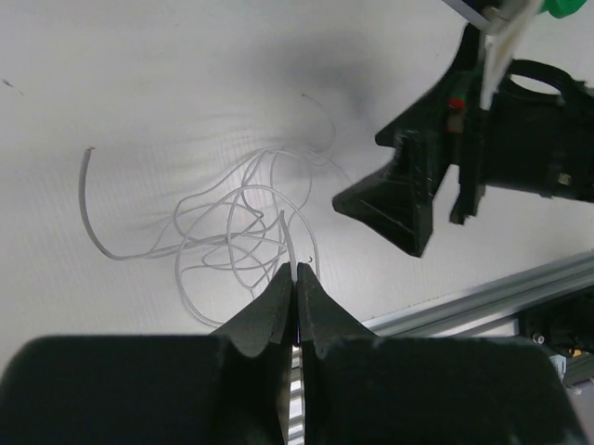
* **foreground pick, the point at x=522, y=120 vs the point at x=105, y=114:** The point at x=522, y=120
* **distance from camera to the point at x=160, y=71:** 30 cm
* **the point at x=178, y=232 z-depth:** 32 cm
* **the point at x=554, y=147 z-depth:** 19 cm
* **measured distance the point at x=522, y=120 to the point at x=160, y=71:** 27 cm
